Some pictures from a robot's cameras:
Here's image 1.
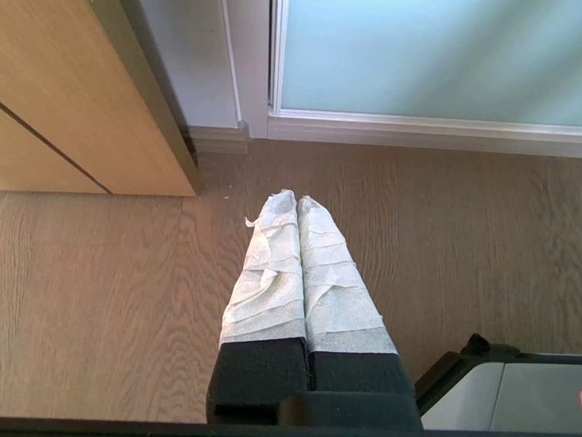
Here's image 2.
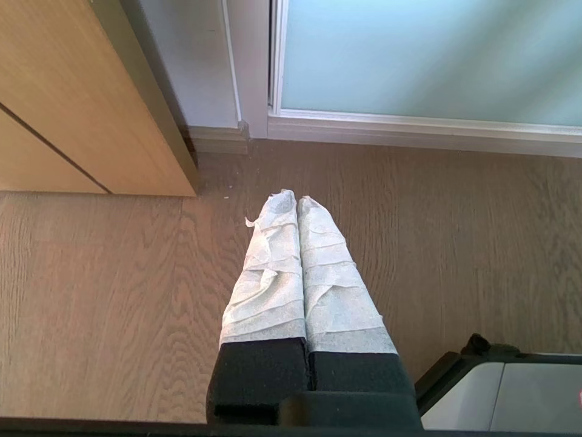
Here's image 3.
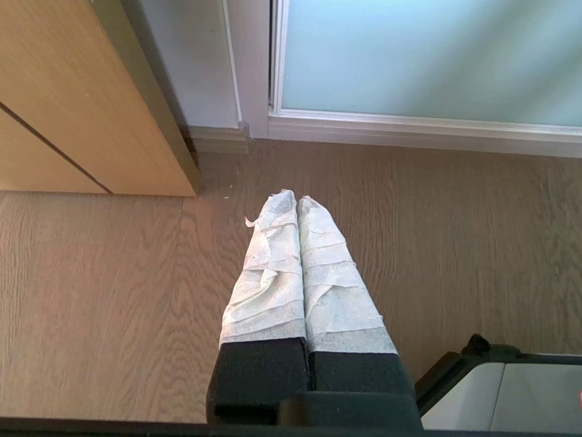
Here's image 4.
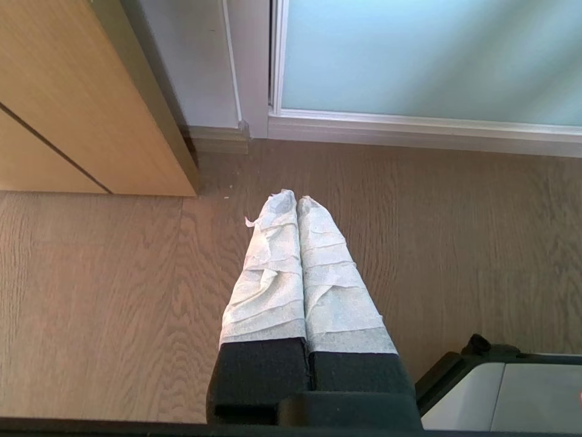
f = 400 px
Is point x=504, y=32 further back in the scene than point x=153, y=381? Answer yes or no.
No
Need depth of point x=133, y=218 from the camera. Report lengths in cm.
70.9
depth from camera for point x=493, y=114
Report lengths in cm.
69.4
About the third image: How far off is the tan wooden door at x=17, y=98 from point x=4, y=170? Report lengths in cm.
27.8
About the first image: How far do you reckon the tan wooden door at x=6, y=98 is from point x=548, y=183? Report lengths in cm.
88.4
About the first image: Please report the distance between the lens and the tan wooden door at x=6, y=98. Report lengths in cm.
37.3
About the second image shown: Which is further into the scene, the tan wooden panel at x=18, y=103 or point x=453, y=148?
point x=453, y=148
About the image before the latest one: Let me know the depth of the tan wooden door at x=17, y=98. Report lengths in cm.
37.3
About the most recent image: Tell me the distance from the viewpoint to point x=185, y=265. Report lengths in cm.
69.9
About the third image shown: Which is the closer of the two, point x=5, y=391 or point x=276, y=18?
point x=276, y=18
